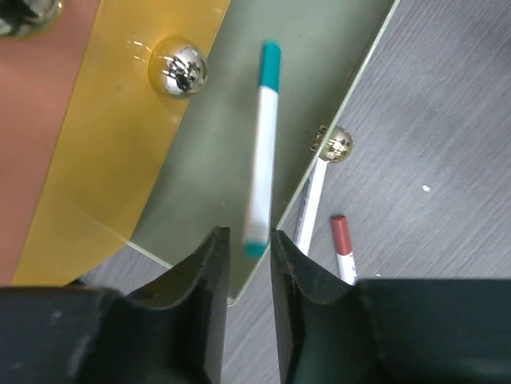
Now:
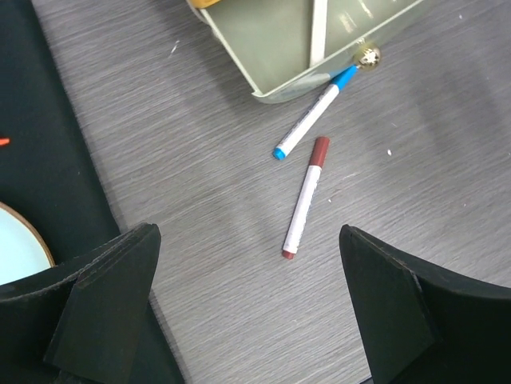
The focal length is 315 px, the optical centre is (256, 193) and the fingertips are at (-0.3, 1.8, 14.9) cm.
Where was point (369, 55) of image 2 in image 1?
[334, 145]
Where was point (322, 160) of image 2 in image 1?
[347, 242]
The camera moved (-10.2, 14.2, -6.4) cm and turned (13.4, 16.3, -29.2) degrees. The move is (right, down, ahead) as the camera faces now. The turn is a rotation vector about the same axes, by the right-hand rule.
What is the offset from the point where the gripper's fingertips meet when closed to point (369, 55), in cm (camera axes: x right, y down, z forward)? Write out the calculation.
Match in image 1: (334, 145)
Lens distortion: small
With the camera's turn undone = (334, 145) rotated by (-13.4, -16.3, 29.2) degrees = (241, 237)
Shift in y = 237 − 55 = 182 px
Pixels from centre = 237 − 193 = 44 px
Depth = (focal length × move down − pixels from centre × move ahead) ÷ shift = (315 × 14.2 − 44 × (-6.4)) ÷ 182 = (4473 − (-281.6)) ÷ 182 = 4754.6 ÷ 182 = 26.1 cm
Right of the camera ≈ 9.5 cm
Down from the camera ≈ -11.6 cm
Offset = (right, down, depth) − fingertips = (9.5, -11.6, 26.1) − (-0.3, 1.8, 14.9) = (9.8, -13.4, 11.2) cm
Is that point where the fingertips would close? no
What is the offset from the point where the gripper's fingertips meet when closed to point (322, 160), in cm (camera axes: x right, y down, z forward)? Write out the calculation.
Match in image 1: (347, 242)
Lens distortion: small
With the camera's turn undone = (347, 242) rotated by (-13.4, -16.3, 29.2) degrees = (206, 335)
Shift in y = 335 − 160 = 175 px
Pixels from centre = 335 − 193 = 142 px
Depth = (focal length × move down − pixels from centre × move ahead) ÷ shift = (315 × 14.2 − 142 × (-6.4)) ÷ 175 = (4473 − (-908.8)) ÷ 175 = 5381.8 ÷ 175 = 30.8 cm
Right of the camera = (x − centre x) × depth ÷ focal length = (322 − 256) × 30.8 ÷ 315 = 6.5 cm
Down from the camera = (y − centre y) × depth ÷ focal length = (160 − 193) × 30.8 ÷ 315 = -3.2 cm
Offset = (right, down, depth) − fingertips = (6.5, -3.2, 30.8) − (-0.3, 1.8, 14.9) = (6.8, -5.0, 15.9) cm
Is that point where the fingertips would close? no
